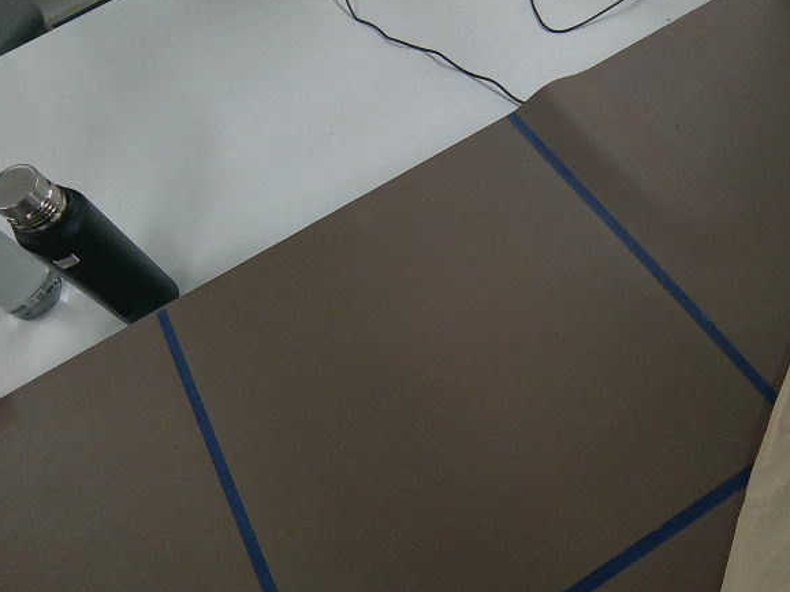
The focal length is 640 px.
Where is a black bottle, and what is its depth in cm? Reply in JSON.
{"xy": [55, 220], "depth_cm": 55.5}
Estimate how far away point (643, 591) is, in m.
0.439
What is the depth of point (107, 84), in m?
0.933
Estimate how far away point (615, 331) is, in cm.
53.1
